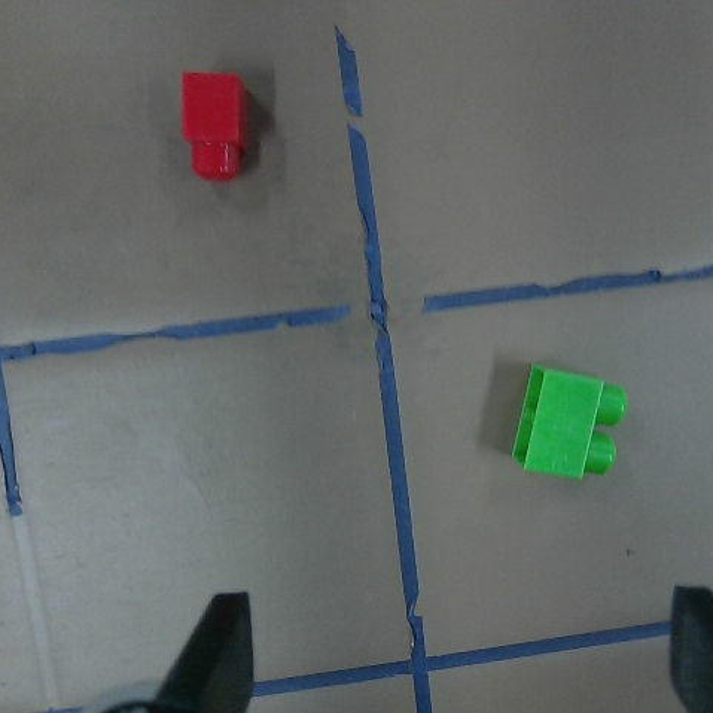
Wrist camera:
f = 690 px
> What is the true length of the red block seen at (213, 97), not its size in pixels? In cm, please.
Roughly 5.7 centimetres.
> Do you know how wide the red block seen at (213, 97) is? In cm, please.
Roughly 3.4 centimetres.
